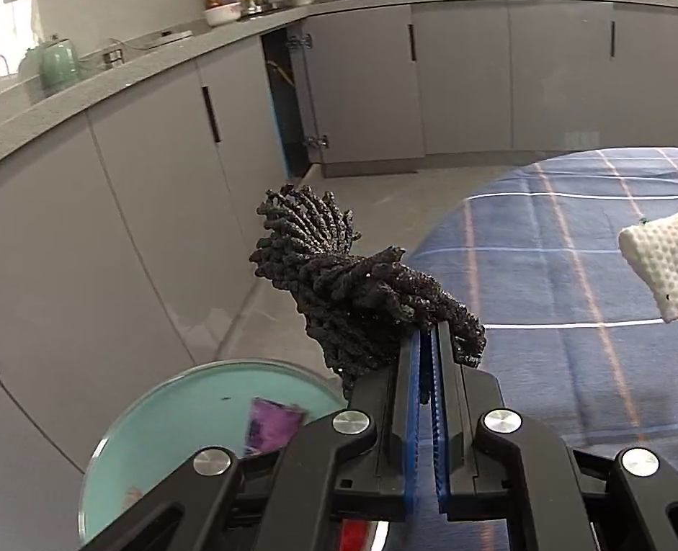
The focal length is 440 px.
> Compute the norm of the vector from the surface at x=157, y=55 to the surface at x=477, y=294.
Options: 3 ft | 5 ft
3 ft
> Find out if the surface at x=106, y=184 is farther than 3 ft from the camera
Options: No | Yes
No
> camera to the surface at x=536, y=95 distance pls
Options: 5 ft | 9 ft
5 ft
